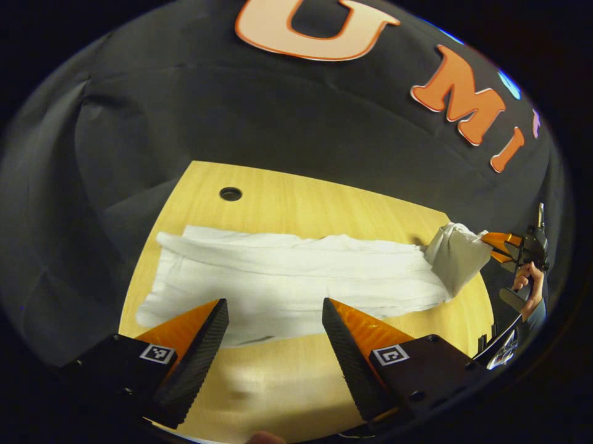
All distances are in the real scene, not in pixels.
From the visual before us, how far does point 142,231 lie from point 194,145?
357 mm

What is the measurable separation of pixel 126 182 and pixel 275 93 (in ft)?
1.595

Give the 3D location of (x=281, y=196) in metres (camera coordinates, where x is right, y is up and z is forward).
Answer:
(-0.041, 0.083, 0.558)

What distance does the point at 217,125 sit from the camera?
44.4 cm

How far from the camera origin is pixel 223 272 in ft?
1.086

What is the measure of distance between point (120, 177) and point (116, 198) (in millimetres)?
70

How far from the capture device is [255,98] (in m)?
0.389

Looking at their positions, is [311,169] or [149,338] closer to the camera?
[149,338]

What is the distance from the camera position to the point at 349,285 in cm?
38.9

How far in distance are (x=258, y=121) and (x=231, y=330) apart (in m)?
0.534

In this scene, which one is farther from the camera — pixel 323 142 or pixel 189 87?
pixel 323 142

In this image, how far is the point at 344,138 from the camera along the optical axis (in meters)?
0.503

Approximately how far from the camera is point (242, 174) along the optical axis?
23.02 inches

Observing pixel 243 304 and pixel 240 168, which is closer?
pixel 243 304

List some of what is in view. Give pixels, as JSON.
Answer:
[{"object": "desk", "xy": [276, 382]}]

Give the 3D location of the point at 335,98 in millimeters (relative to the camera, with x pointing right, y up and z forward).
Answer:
(106, 344, 390)

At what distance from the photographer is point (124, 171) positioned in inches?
14.55

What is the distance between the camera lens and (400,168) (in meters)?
0.590
